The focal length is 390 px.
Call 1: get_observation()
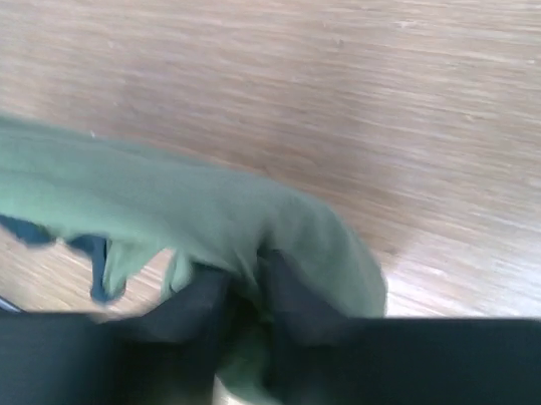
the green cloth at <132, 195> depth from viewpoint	0.142 meters
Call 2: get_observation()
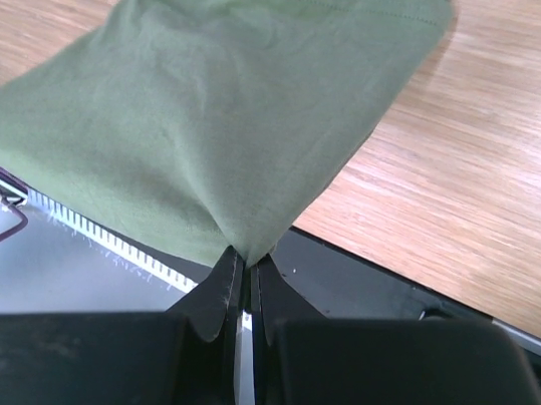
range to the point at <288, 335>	0.035 meters
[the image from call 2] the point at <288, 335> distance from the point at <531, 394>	0.020 meters
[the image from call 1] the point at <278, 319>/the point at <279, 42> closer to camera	the point at <278, 319>
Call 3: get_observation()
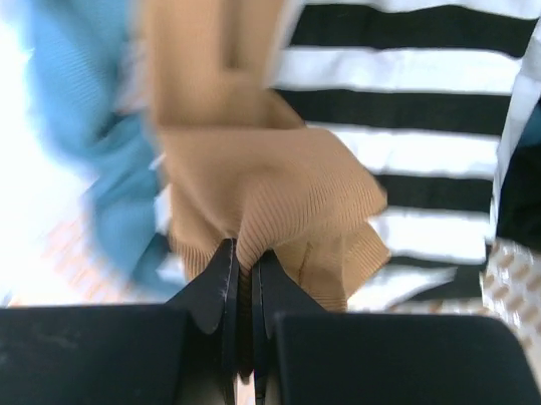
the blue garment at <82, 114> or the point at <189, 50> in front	the point at <189, 50>
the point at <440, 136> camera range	0.180 meters
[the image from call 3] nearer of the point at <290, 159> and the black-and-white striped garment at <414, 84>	the point at <290, 159>
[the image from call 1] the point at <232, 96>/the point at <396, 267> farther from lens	the point at <232, 96>
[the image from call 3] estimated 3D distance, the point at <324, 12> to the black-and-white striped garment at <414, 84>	0.053 meters
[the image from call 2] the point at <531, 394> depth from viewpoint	0.032 meters
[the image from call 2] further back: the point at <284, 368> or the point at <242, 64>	the point at <242, 64>
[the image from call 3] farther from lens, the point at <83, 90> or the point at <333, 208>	the point at <83, 90>
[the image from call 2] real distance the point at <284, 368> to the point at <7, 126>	0.235 meters
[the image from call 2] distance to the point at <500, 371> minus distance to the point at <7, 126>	-0.177 meters
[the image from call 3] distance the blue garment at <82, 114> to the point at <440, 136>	0.165 meters
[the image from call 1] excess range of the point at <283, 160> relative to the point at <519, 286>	0.072 meters
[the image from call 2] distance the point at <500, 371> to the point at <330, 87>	0.214 meters
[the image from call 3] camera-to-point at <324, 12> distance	0.182 meters
